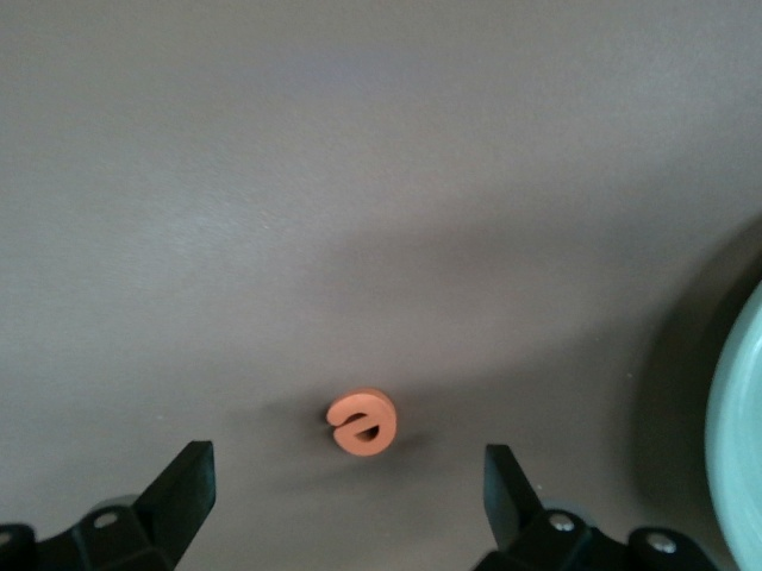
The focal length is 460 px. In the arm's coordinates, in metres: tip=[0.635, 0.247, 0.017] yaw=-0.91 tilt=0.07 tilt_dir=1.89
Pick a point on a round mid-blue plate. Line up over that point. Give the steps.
Round mid-blue plate: at (734, 413)
Spot straight below the gripper: (356, 444)
Offset right in the image ≈ 0.123 m
Offset up in the image ≈ 0.020 m
Image right, in the arm's axes = (cos(yaw), sin(yaw)) = (cos(-0.91), sin(-0.91)) = (0.614, -0.790)
Image up, in the arm's axes = (-sin(yaw), cos(yaw)) = (0.790, 0.614)
Move = offset right × image right + offset up × image up = 0.123 × (0.614, -0.790) + 0.020 × (0.790, 0.614) = (0.091, -0.085) m
Goal = tip + move = (0.635, 0.247) + (0.091, -0.085) = (0.726, 0.162) m
Length of the move = √(0.091² + (-0.085)²) = 0.125 m
Lined up before the move (within 0.02 m)? 0.125 ≥ 0.02, so no
